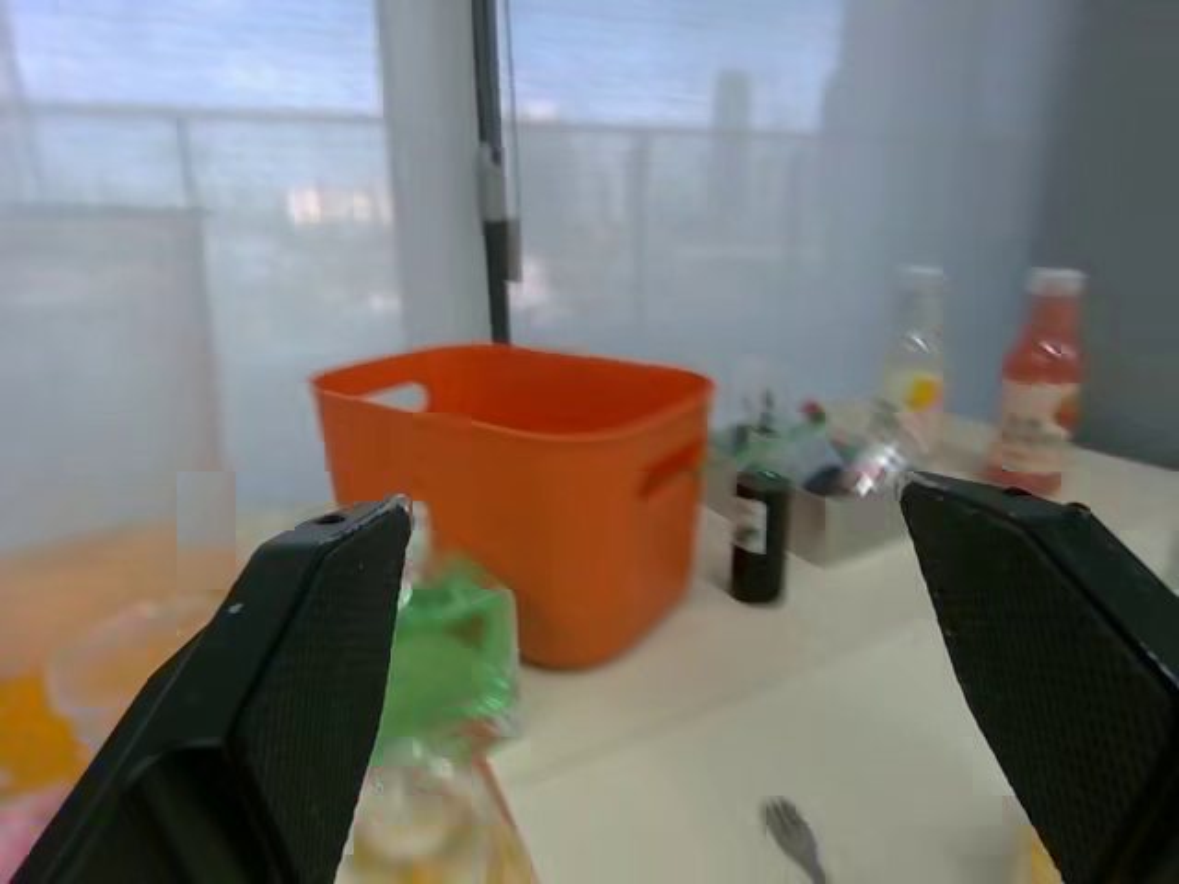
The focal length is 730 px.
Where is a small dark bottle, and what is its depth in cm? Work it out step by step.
Location: (763, 492)
Opposite edges: (756, 602), (764, 470)
Apparent size = sqrt((764 - 756)^2 + (602 - 470)^2) = 132 px
True size ≈ 8.8 cm
Distance from the camera = focal length * true size / apparent size = 730 * 8.8 / 132 = 48.7 cm
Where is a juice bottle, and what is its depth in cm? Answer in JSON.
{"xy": [1041, 367], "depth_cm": 61.7}
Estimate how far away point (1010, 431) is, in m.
0.63
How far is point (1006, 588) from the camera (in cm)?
7.7
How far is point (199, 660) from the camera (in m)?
0.06
